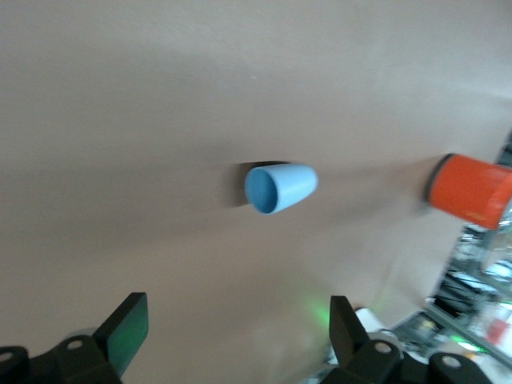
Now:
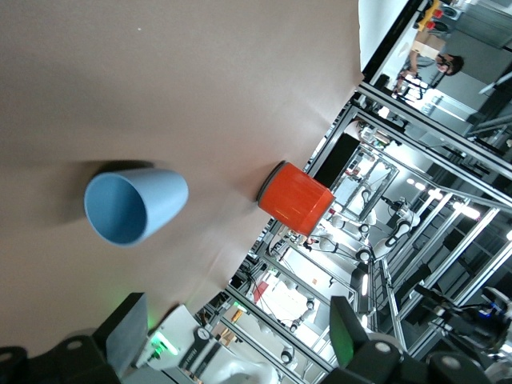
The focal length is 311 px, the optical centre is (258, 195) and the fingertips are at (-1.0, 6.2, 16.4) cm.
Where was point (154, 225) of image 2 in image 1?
[286, 201]
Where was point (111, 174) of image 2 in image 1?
[257, 168]
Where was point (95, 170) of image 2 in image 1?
[248, 167]
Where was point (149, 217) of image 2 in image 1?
[280, 194]
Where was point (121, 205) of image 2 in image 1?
[268, 190]
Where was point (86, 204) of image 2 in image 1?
[247, 191]
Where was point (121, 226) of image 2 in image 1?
[269, 203]
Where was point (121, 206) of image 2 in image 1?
[269, 191]
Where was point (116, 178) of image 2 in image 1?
[261, 171]
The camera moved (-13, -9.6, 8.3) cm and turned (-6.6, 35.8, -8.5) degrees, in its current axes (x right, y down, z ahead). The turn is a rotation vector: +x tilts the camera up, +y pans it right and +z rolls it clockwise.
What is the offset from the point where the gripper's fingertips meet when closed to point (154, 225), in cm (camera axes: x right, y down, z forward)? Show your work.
In image 1: (286, 201)
Lens distortion: small
Corrected for the turn = (286, 201) rotated by (6.6, -35.8, 8.5) degrees = (75, 150)
Disparity in x = 75 - 154 = -79 px
Pixels from centre = 75 - 258 = -183 px
Depth = (focal length * move right - pixels from centre * move ahead) / disparity = (311 * (-13) - (-183) * 8.3) / (-79) = (-4043 - (-1518.9)) / (-79) = -2524.1 / (-79) = 32.0 cm
Right of the camera = (x - centre x) * depth / focal length = (154 - 258) * 32.0 / 311 = -10.7 cm
Down from the camera = (y - centre y) * depth / focal length = (225 - 195) * 32.0 / 311 = 3.1 cm
Offset = (right, down, depth) - fingertips = (-10.7, 3.1, 32.0) - (-1.0, 6.2, 16.4) = (-9.7, -3.1, 15.6) cm
Between the fingers? no
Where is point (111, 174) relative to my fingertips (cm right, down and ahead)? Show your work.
In image 1: (257, 168)
Lens distortion: small
Corrected for the turn = (257, 168) rotated by (6.6, -35.8, 8.5) degrees = (39, 102)
Disparity in x = 39 - 111 = -72 px
Pixels from centre = 39 - 258 = -219 px
Depth = (focal length * move right - pixels from centre * move ahead) / disparity = (311 * (-13) - (-219) * 8.3) / (-72) = (-4043 - (-1817.7)) / (-72) = -2225.3 / (-72) = 30.9 cm
Right of the camera = (x - centre x) * depth / focal length = (111 - 258) * 30.9 / 311 = -14.6 cm
Down from the camera = (y - centre y) * depth / focal length = (174 - 195) * 30.9 / 311 = -2.1 cm
Offset = (right, down, depth) - fingertips = (-14.6, -2.1, 30.9) - (-1.0, 6.2, 16.4) = (-13.6, -8.3, 14.5) cm
Between the fingers? no
